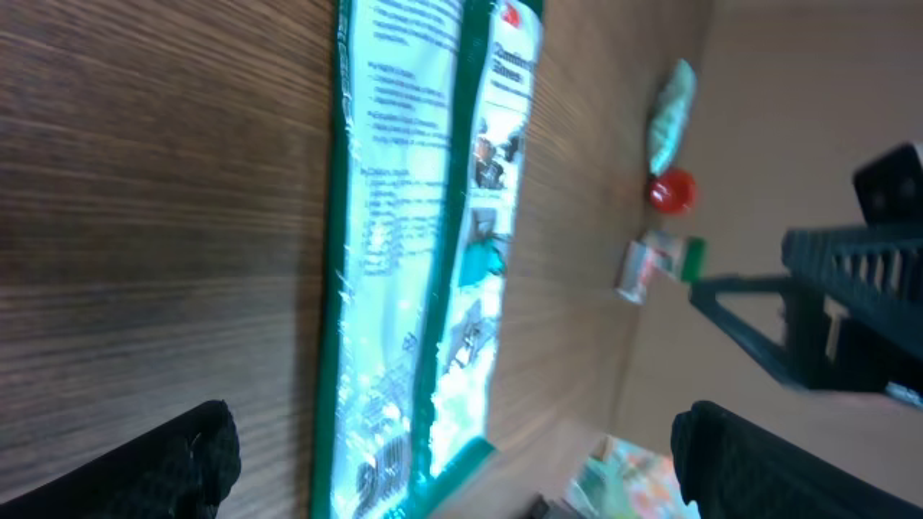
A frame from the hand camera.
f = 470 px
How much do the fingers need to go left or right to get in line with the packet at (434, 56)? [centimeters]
left 1.0 cm
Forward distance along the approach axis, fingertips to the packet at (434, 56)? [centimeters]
about 11.8 cm
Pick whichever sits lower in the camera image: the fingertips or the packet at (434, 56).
the fingertips
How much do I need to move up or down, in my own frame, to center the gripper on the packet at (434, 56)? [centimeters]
up 6.4 cm
